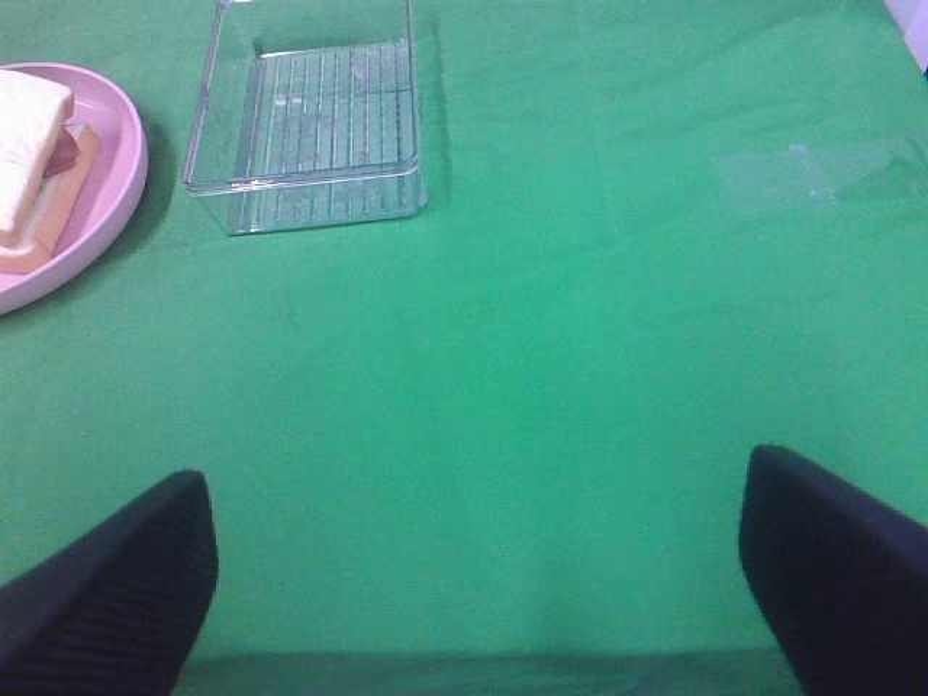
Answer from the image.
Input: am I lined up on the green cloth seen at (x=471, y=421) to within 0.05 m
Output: No.
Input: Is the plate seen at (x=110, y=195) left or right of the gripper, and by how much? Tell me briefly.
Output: Around 0.213 m left.
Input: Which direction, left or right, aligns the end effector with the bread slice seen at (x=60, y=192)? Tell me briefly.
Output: Confirmed: left.
